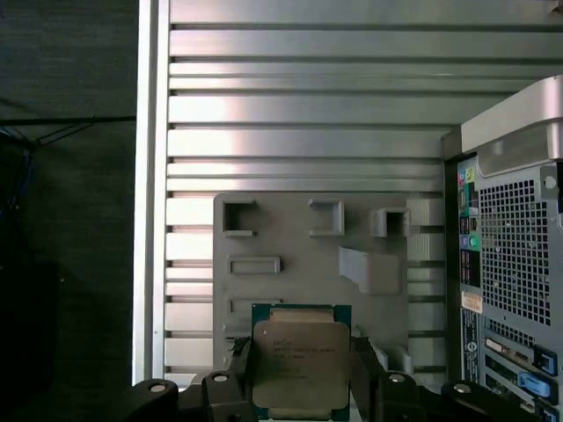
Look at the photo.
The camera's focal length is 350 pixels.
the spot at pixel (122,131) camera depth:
1.25 m
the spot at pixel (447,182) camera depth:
0.38 m
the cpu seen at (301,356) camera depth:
0.15 m
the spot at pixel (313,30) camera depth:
0.41 m
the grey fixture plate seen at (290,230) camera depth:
0.39 m
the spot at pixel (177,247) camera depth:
0.40 m
